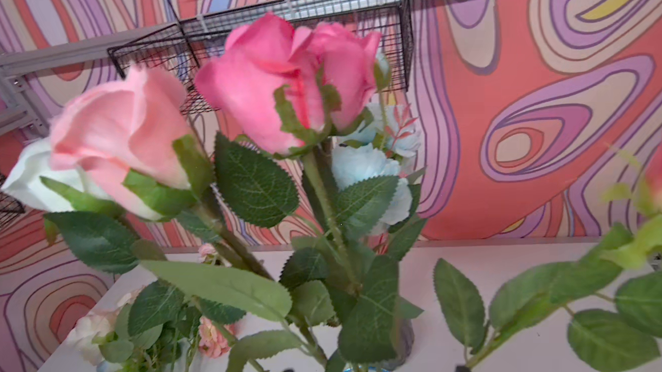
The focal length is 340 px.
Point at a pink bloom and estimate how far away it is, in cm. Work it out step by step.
Location: (118, 126)
Edge pixels: (102, 189), (166, 72)
Apparent size = sqrt((166 - 102)^2 + (189 - 72)^2) = 133 px
True size: about 5.0 cm
Distance from the camera = focal length * true size / apparent size = 340 * 5.0 / 133 = 12.8 cm
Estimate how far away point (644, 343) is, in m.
0.17
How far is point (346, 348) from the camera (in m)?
0.14
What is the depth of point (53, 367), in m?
0.64
